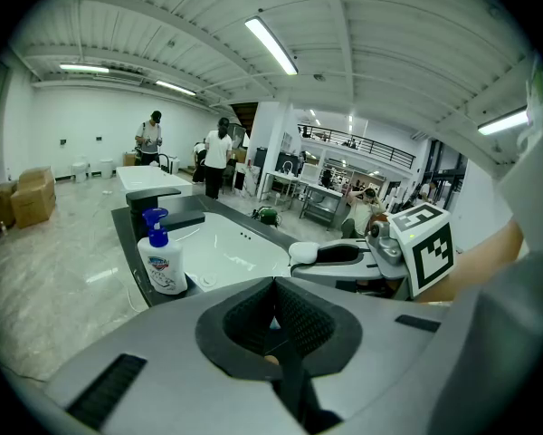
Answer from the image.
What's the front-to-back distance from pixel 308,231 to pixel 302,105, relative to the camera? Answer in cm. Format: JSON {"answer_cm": 41}
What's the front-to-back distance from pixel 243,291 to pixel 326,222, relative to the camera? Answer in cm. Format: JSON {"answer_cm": 292}
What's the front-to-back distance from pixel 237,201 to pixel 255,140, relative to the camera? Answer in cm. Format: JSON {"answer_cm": 48}
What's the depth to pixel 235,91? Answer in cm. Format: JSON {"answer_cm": 323}
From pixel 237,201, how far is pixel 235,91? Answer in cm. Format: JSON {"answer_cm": 350}
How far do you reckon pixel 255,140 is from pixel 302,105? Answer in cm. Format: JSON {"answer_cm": 162}
